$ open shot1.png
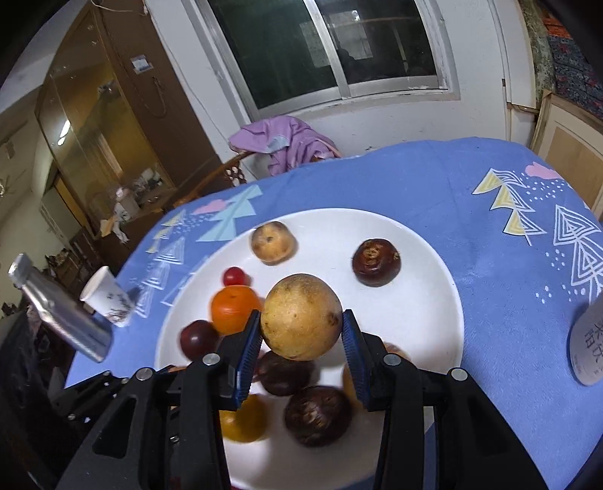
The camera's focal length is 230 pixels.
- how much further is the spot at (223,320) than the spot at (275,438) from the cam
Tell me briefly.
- 4.8 cm.
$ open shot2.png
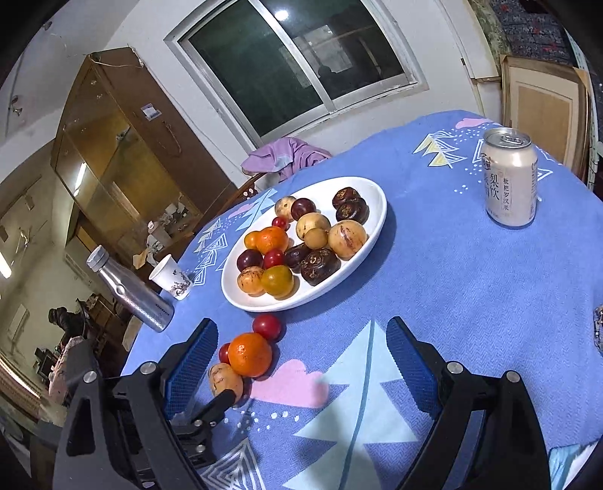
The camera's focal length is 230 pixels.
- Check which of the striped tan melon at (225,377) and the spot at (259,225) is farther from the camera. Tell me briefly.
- Farther: the spot at (259,225)
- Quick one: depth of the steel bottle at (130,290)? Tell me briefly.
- Estimated at 36.0 cm.
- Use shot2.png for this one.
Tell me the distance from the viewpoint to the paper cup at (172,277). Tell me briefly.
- The camera is 42.6 cm from the paper cup at (172,277).
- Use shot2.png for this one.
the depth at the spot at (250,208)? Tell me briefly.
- The depth is 57.9 cm.
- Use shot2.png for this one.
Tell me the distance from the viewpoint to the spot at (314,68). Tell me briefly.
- Close to 102.3 cm.
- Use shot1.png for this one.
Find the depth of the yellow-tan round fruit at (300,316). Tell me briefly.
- It's about 10.2 cm away.
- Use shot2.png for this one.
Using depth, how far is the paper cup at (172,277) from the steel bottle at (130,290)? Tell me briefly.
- 9.7 cm or so.
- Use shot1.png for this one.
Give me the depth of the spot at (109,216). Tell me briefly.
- It's about 127.5 cm away.
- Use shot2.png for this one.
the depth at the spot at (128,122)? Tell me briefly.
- It's 80.9 cm away.
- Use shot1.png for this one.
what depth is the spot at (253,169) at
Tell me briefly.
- Looks like 124.7 cm.
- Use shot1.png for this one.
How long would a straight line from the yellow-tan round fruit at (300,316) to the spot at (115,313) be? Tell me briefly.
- That's roughly 34.0 cm.
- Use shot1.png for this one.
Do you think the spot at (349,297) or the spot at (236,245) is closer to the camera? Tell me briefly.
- The nearer one is the spot at (349,297).
